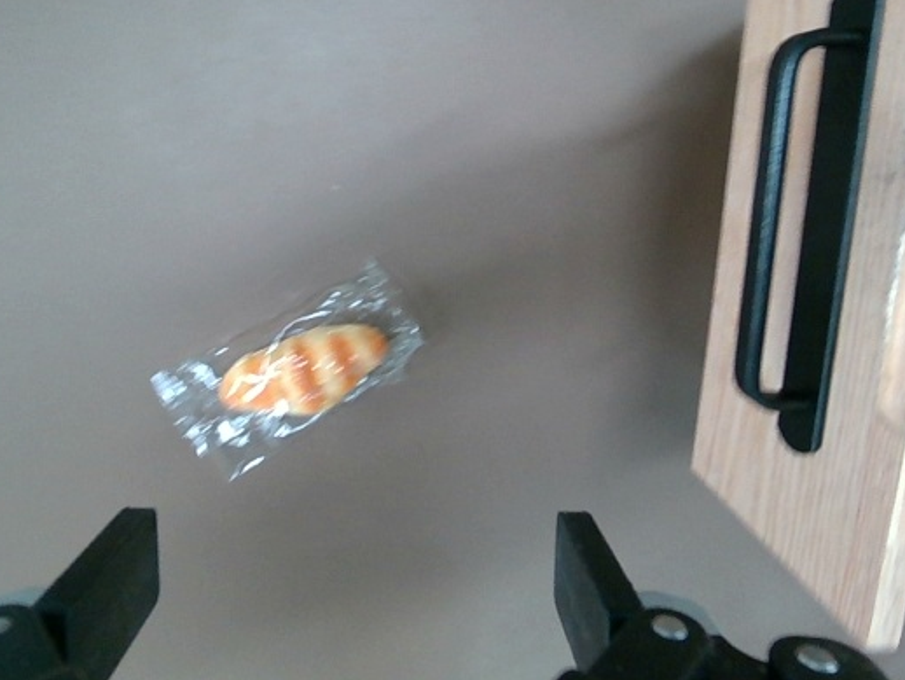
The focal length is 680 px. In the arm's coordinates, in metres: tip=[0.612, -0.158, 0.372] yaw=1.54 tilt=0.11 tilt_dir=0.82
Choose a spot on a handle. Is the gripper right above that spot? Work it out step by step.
Handle: at (809, 191)
Spot straight below the gripper: (342, 227)
Offset right in the image ~ 0.220 m
Offset up in the image ~ 0.050 m
Image right, in the arm's axes = (cos(yaw), sin(yaw)) = (cos(1.54), sin(1.54)) = (0.031, 1.000)
Image up, in the arm's axes = (-sin(yaw), cos(yaw)) = (-1.000, 0.031)
Move = offset right * image right + offset up * image up = 0.220 * (0.031, 1.000) + 0.050 * (-1.000, 0.031) = (-0.043, 0.222) m
New position = tip + move = (0.612, -0.158) + (-0.043, 0.222) = (0.569, 0.064) m
Length of the move = sqrt((-0.043)**2 + 0.222**2) = 0.226 m
Lined up (within 0.02 m)? 0.226 >= 0.02, so no
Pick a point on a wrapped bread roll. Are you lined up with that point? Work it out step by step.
Wrapped bread roll: at (303, 369)
Spot straight below the gripper: (342, 227)
Offset right in the image ~ -0.032 m
Offset up in the image ~ -0.100 m
Image right, in the arm's axes = (cos(yaw), sin(yaw)) = (cos(1.54), sin(1.54)) = (0.031, 1.000)
Image up, in the arm's axes = (-sin(yaw), cos(yaw)) = (-1.000, 0.031)
Move = offset right * image right + offset up * image up = -0.032 * (0.031, 1.000) + (-0.100) * (-1.000, 0.031) = (0.099, -0.035) m
New position = tip + move = (0.612, -0.158) + (0.099, -0.035) = (0.711, -0.193) m
Length of the move = sqrt(0.099**2 + (-0.035)**2) = 0.105 m
Lined up (within 0.02 m)? 0.105 >= 0.02, so no
